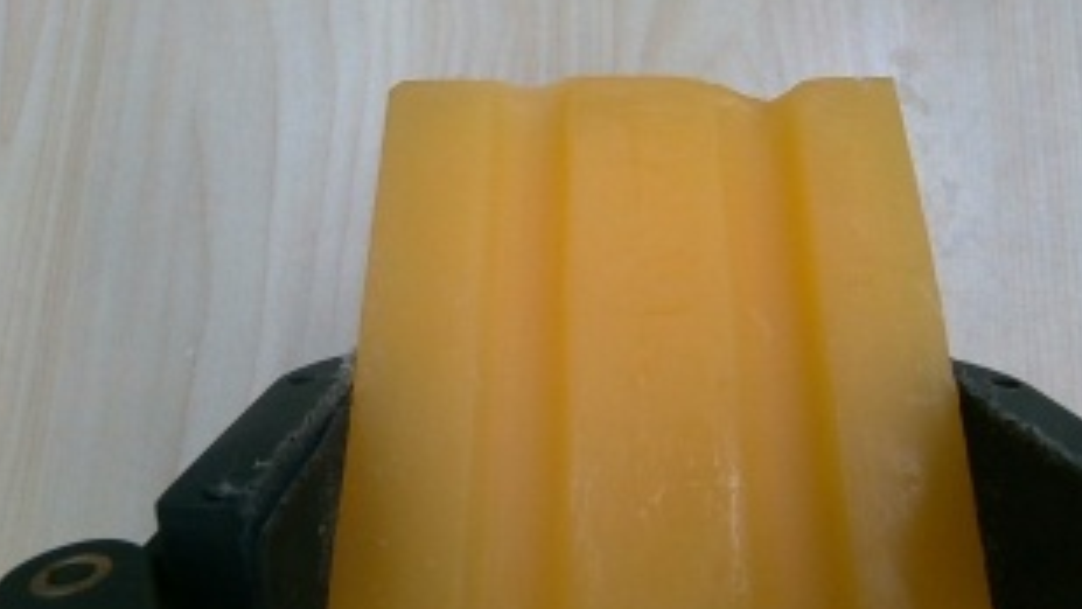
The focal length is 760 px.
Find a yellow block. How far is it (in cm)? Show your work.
Position in the image: (660, 582)
Opposite edges: (355, 427), (957, 427)
Size in the image = 957 − 355 = 602 px
Real size ≈ 6.5 cm
Depth = focal length × real size ÷ size in the image = 760 × 6.5 ÷ 602 = 8.2 cm
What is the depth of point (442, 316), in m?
0.085
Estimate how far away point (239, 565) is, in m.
0.065
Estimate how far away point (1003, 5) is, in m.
0.210
